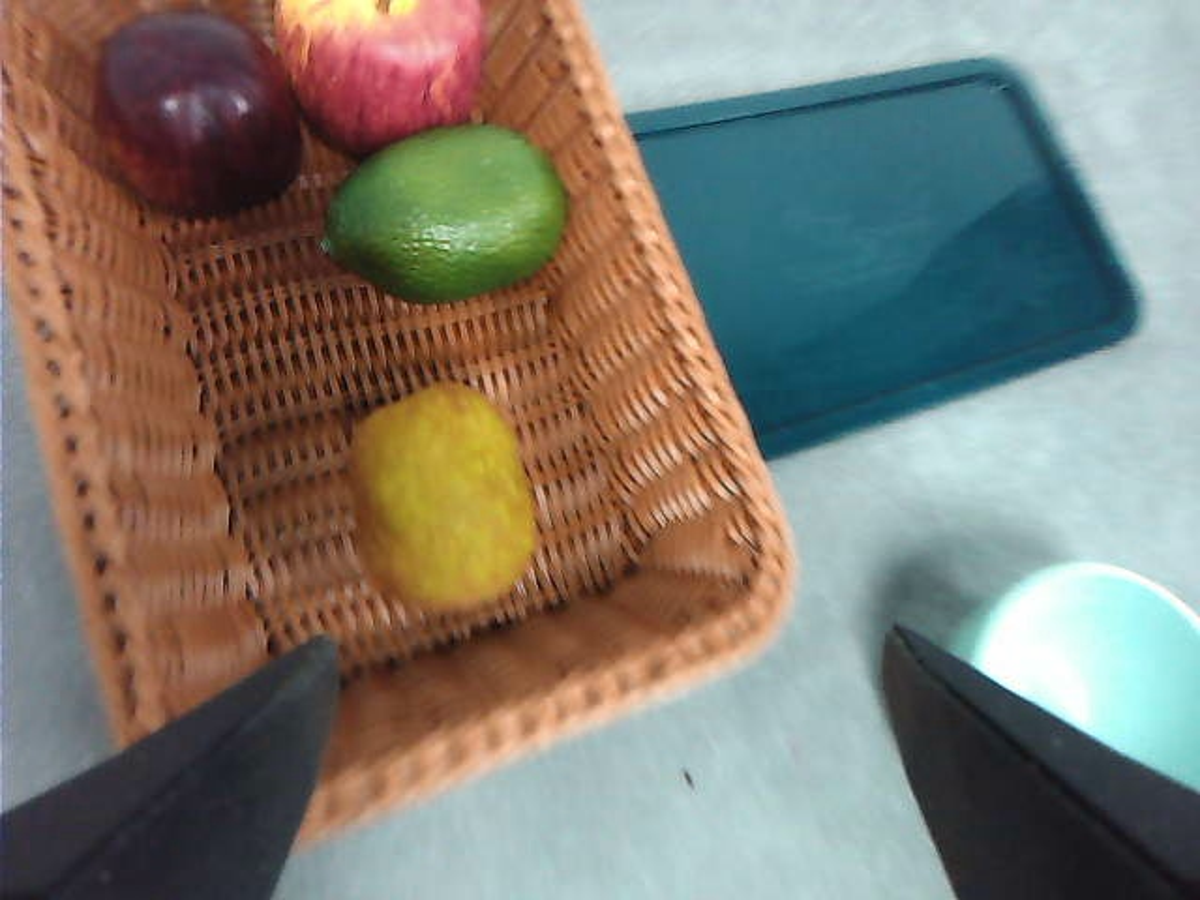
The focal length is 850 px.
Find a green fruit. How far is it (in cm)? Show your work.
Position in the image: (445, 210)
Opposite edges: (330, 254), (559, 178)
Size in the image = sqrt((559 - 330)^2 + (254 - 178)^2) = 241 px
Physical size ≈ 8.3 cm
Depth = focal length * physical size / size in the image = 850 * 8.3 / 241 = 29.3 cm
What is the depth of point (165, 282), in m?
0.29
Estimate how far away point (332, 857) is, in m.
0.27
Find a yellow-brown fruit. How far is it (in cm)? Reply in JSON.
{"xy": [441, 492], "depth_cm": 25.2}
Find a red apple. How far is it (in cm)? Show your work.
Position in the image: (385, 66)
Opposite edges: (291, 77), (479, 77)
Size in the image = 479 - 291 = 188 px
Physical size ≈ 6.1 cm
Depth = focal length * physical size / size in the image = 850 * 6.1 / 188 = 27.6 cm
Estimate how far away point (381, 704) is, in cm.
25.7
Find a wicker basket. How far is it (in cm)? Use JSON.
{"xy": [640, 411], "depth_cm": 30.3}
